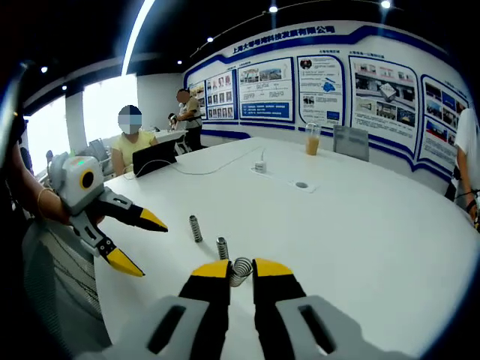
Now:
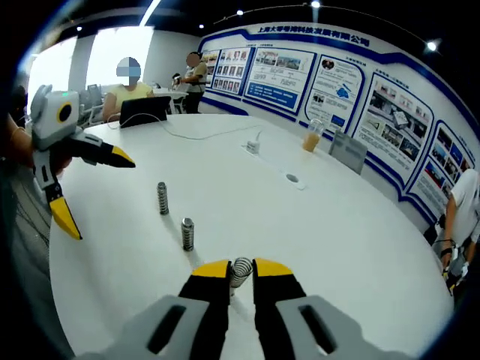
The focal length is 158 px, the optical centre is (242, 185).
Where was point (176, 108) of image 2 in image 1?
[180, 147]
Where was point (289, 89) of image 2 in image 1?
[280, 100]
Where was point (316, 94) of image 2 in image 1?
[305, 96]
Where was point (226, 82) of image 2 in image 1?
[219, 110]
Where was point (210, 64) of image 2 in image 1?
[199, 97]
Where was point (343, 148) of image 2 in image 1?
[346, 140]
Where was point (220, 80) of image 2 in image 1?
[213, 110]
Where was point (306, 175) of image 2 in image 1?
[314, 179]
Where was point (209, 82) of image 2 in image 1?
[204, 114]
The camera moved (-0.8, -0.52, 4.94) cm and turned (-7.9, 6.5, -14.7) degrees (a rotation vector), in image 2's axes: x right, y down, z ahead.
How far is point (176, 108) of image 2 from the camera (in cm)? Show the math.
Match in image 1: (180, 147)
Lens distortion: too large to triangulate
Estimated depth ≈ 203.7 cm
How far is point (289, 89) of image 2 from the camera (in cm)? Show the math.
Match in image 1: (280, 100)
Lens distortion: too large to triangulate
Estimated depth ≈ 196.0 cm
